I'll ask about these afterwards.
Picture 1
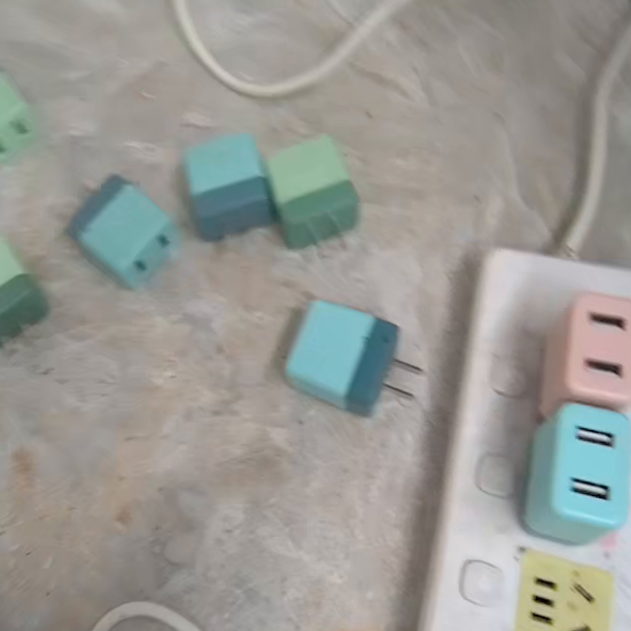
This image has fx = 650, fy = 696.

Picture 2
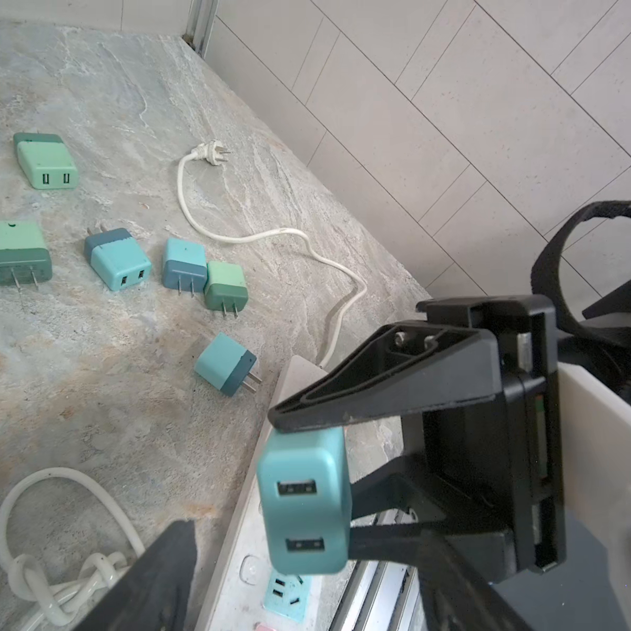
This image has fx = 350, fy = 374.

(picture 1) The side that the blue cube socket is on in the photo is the left.
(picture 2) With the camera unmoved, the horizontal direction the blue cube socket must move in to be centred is right.
